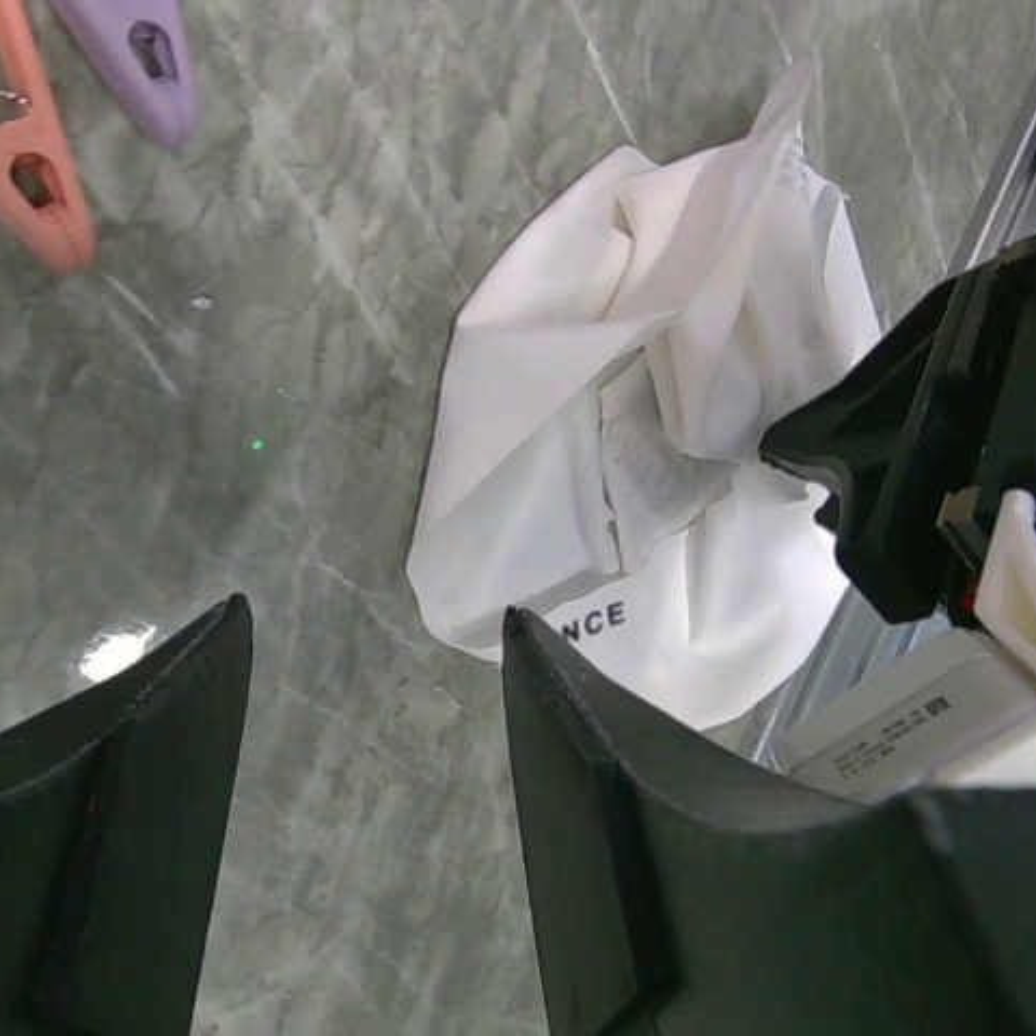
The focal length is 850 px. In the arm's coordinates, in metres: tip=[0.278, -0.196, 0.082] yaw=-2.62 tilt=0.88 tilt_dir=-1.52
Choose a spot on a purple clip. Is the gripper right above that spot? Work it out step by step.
Purple clip: pixel (143, 44)
Spot straight below the gripper: (244, 560)
Gap right in the picture ≈ -0.025 m
Gap up in the picture ≈ 0.113 m
Picture right, in the arm's axes = (cos(yaw), sin(yaw)) = (cos(-2.62), sin(-2.62)) = (-0.867, -0.498)
Picture up, in the arm's axes = (-sin(yaw), cos(yaw)) = (0.498, -0.867)
Move = gap right * picture right + gap up * picture up = -0.025 * (-0.867, -0.498) + 0.113 * (0.498, -0.867) = (0.078, -0.086) m
Target = tip + move = (0.278, -0.196) + (0.078, -0.086) = (0.356, -0.282) m
Distance to move = sqrt(0.078^2 + (-0.086)^2) = 0.116 m
Lined up (within 0.02 m)? 0.116 >= 0.02, so no
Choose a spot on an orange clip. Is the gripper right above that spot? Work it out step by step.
Orange clip: pixel (26, 152)
Spot straight below the gripper: (244, 560)
Gap right in the picture ≈ -0.049 m
Gap up in the picture ≈ 0.087 m
Picture right, in the arm's axes = (cos(yaw), sin(yaw)) = (cos(-2.62), sin(-2.62)) = (-0.867, -0.498)
Picture up, in the arm's axes = (-sin(yaw), cos(yaw)) = (0.498, -0.867)
Move = gap right * picture right + gap up * picture up = -0.049 * (-0.867, -0.498) + 0.087 * (0.498, -0.867) = (0.086, -0.051) m
Target = tip + move = (0.278, -0.196) + (0.086, -0.051) = (0.364, -0.247) m
Distance to move = sqrt(0.086^2 + (-0.051)^2) = 0.100 m
Lined up (within 0.02 m)? 0.100 >= 0.02, so no
